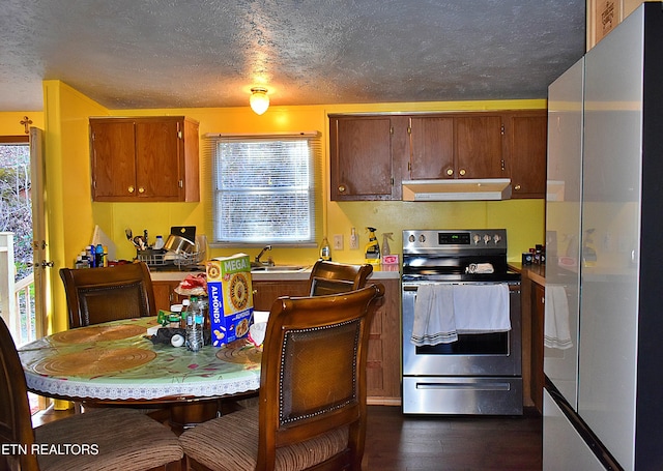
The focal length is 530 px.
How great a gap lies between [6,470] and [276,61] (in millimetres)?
2399

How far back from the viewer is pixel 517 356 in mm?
3541

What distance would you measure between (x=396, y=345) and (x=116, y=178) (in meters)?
2.47

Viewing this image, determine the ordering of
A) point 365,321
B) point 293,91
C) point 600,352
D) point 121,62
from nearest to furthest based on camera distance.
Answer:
point 600,352
point 365,321
point 121,62
point 293,91

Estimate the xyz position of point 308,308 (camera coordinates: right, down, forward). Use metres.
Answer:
(-0.06, 0.20, 1.45)

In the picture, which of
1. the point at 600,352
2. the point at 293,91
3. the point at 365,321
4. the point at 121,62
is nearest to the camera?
the point at 600,352

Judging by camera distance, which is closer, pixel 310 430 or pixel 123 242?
pixel 310 430

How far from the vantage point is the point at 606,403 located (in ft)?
4.29

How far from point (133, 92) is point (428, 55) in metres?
2.16

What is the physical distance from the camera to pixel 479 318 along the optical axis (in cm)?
349

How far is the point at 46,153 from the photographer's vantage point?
3.58 m

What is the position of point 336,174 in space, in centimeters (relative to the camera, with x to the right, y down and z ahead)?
(4, -46, 400)

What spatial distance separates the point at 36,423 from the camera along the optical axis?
3395 millimetres

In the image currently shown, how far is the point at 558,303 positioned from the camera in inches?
69.8

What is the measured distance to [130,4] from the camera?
2.27 metres

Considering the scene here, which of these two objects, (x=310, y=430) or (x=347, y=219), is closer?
(x=310, y=430)

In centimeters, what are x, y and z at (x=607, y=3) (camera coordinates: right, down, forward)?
(90, -76, 173)

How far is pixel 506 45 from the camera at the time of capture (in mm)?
2867

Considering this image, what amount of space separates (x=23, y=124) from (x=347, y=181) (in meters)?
2.79

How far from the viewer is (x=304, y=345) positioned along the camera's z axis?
5.01 feet

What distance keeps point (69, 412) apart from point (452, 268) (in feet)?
9.53

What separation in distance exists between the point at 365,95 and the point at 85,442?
307 cm
